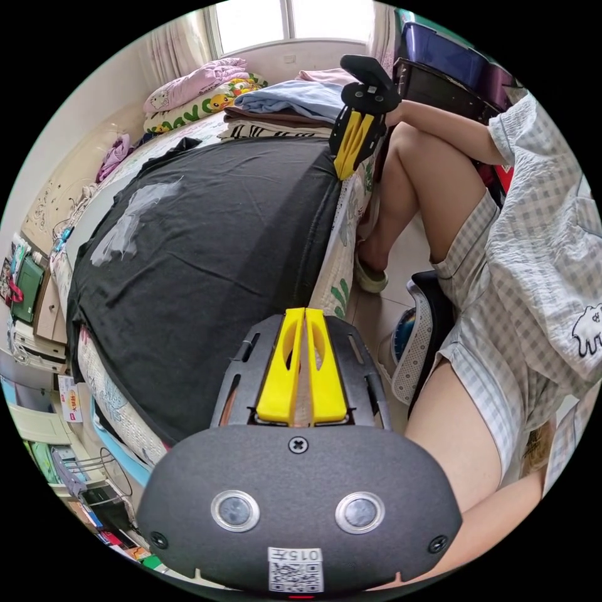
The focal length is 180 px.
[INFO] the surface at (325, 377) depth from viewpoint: 7.4 centimetres.
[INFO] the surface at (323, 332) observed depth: 9.8 centimetres.
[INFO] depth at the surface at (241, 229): 16.5 centimetres.
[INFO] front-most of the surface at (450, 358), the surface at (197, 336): The surface at (197, 336).
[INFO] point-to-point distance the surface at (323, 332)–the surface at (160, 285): 17.8 centimetres.
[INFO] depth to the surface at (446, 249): 25.9 centimetres.
